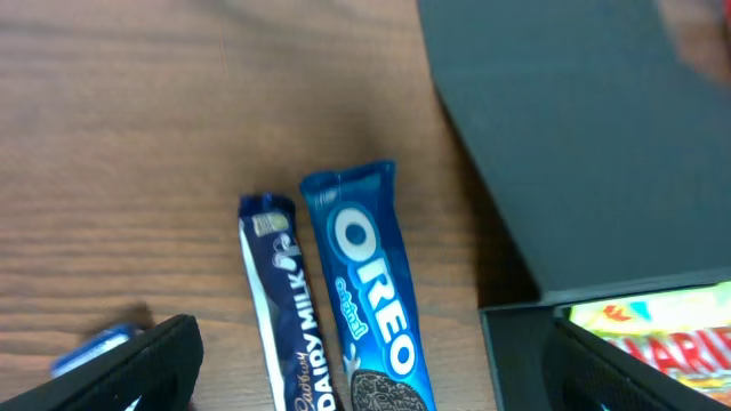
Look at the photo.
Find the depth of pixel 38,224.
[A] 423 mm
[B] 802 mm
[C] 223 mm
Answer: C
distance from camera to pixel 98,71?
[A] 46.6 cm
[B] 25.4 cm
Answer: B
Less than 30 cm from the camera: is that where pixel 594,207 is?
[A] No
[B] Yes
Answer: B
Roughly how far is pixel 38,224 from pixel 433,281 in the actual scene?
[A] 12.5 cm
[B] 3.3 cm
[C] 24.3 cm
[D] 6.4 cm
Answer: C
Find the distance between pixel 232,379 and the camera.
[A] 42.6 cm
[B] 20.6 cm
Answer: B
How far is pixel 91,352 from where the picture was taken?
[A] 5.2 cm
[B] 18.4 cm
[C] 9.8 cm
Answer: B
